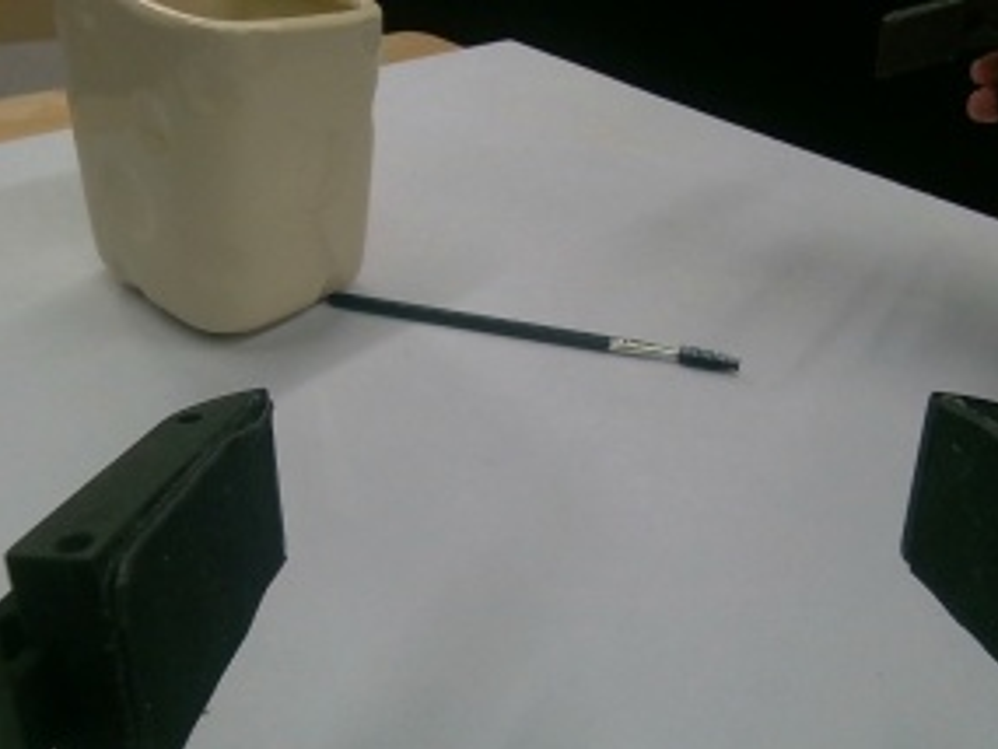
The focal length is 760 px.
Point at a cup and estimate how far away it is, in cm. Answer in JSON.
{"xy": [218, 85], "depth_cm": 21.3}
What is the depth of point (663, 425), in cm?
28.7
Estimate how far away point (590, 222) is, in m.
0.410
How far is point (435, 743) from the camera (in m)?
0.177
